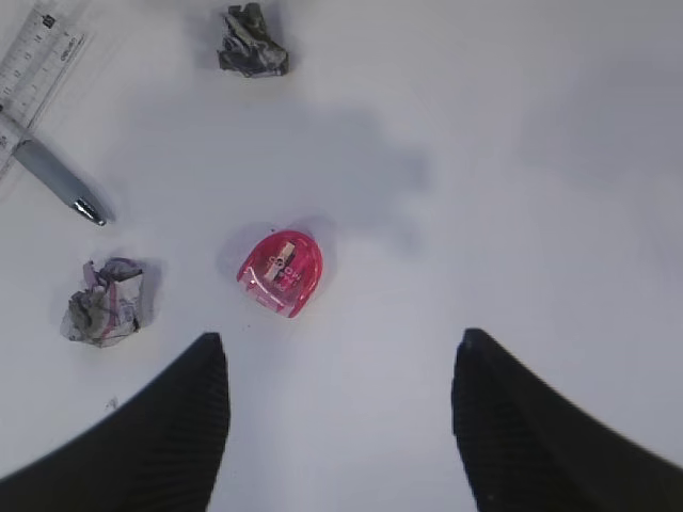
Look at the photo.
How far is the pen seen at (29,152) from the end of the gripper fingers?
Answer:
221 millimetres.
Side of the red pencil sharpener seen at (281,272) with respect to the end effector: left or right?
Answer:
Left.
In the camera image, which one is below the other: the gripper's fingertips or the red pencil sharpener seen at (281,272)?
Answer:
The gripper's fingertips.
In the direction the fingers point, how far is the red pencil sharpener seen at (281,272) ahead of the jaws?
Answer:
128 millimetres.
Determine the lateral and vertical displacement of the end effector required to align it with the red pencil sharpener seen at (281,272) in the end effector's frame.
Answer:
Left by 26 millimetres, down by 50 millimetres.
